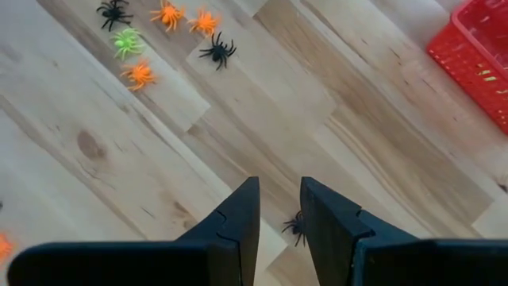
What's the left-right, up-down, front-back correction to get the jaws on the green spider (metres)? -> Left 0.140 metres, up 0.066 metres, forward 0.172 metres
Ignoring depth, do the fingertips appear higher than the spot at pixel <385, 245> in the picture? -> Yes
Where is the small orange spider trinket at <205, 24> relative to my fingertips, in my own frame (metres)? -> Left 0.063 metres, up 0.077 metres, forward 0.177 metres
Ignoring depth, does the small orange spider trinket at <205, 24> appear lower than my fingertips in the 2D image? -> No
